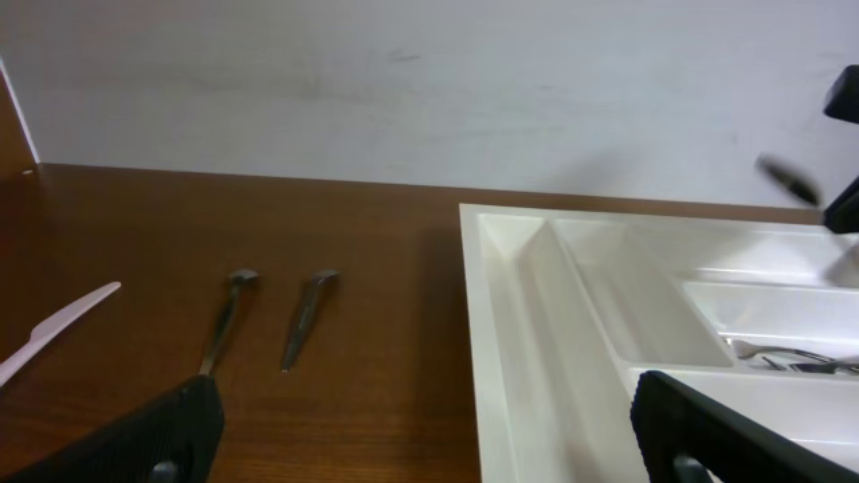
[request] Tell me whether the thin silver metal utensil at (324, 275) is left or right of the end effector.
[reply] Left
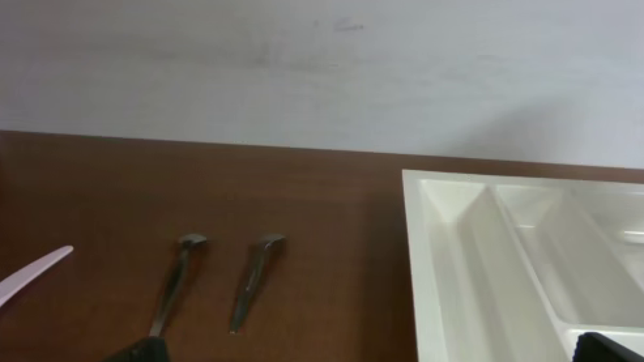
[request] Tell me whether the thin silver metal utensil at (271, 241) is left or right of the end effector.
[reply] Left
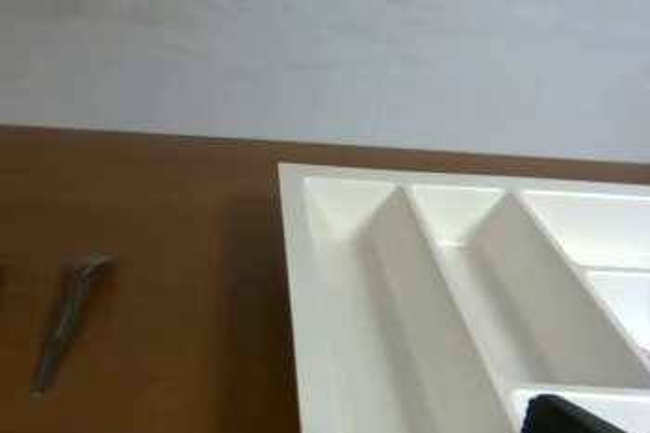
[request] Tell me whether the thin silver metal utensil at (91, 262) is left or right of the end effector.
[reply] Left
